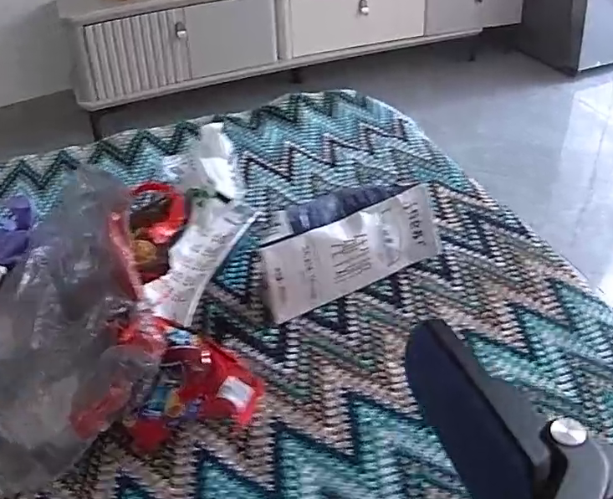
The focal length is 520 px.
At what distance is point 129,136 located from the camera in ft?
1.65

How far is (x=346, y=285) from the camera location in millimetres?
342

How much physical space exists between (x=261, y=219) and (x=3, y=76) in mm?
1497

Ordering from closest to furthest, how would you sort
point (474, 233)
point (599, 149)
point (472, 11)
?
1. point (474, 233)
2. point (599, 149)
3. point (472, 11)

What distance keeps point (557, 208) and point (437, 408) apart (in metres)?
1.30

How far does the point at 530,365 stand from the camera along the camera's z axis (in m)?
0.30

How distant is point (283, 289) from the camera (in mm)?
319

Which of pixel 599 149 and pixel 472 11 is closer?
pixel 599 149

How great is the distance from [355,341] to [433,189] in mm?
179

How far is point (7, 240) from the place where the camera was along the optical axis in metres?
0.31

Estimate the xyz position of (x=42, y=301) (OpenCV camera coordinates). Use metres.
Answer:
(-0.126, 0.029, 0.225)

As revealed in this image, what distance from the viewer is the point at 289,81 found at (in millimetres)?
1795

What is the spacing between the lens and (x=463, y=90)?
177.4cm

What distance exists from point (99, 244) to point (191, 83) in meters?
1.36

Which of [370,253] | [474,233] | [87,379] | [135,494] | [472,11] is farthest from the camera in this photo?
[472,11]

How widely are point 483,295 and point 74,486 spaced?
0.926 feet

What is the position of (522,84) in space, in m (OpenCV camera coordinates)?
(0.884, -0.605, 1.842)

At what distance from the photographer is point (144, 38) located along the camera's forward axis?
1329 millimetres

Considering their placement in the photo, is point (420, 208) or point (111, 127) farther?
point (111, 127)

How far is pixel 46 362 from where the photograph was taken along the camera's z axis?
21.0 centimetres

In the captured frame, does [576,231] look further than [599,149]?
No

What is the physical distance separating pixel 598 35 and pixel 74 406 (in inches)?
91.06

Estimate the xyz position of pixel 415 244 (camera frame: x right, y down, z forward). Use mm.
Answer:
(78, -2, 364)
